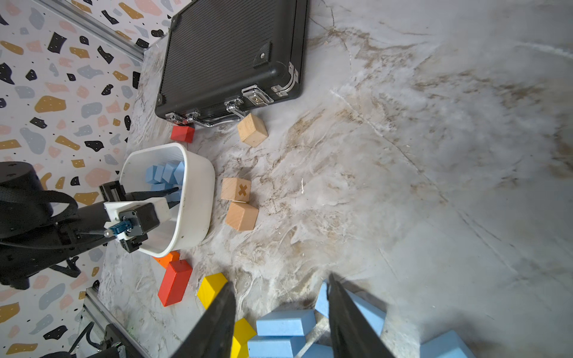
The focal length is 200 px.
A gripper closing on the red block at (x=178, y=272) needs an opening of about 4 cm.
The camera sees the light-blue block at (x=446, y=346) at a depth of 15 cm.
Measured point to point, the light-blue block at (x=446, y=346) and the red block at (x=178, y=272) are 34 cm apart.
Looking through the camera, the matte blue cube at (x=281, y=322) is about 21 cm away.
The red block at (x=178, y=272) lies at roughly 33 cm from the camera.
